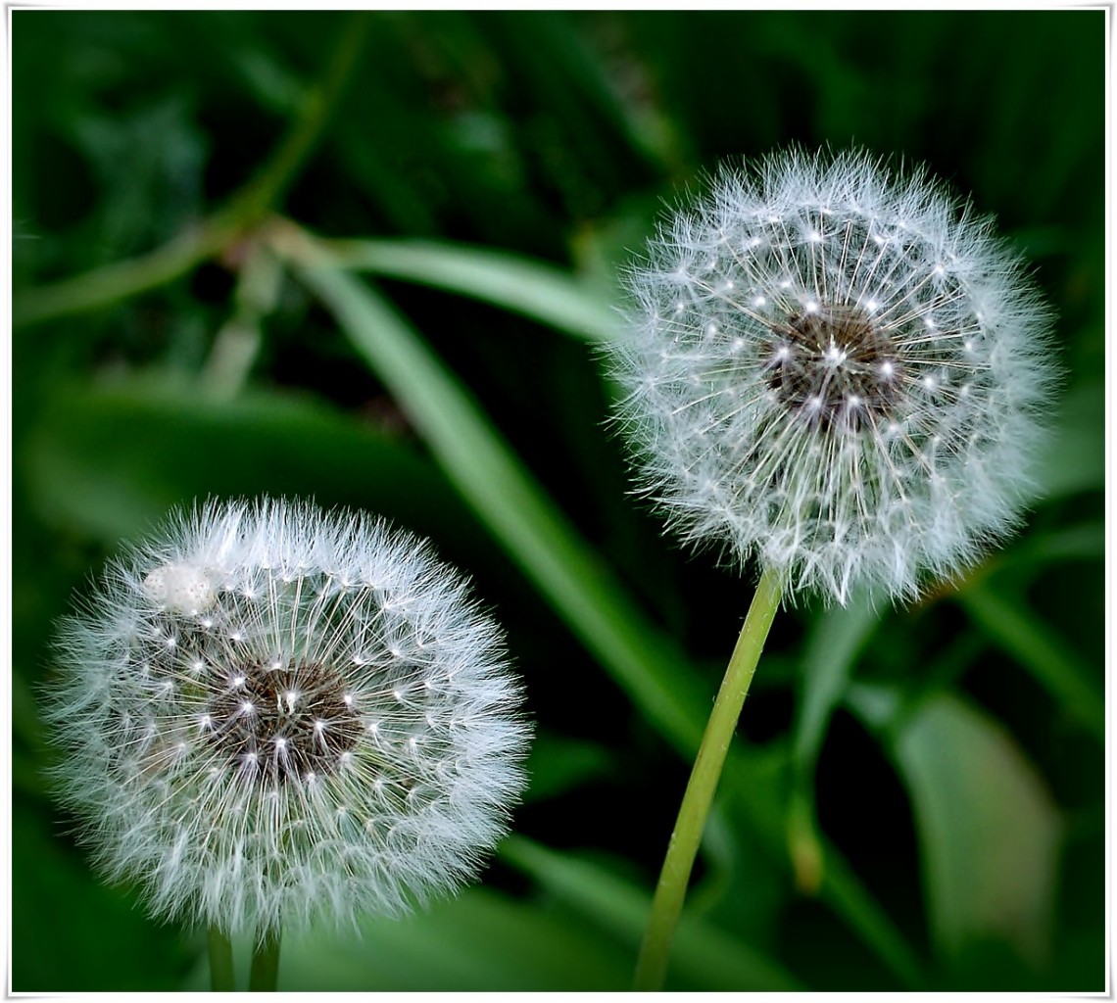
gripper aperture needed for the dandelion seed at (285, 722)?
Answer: 0.046 m
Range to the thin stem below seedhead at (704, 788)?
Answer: 0.169 m
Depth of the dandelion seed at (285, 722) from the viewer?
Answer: 0.168 m
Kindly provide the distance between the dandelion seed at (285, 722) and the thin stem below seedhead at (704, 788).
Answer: 0.040 m
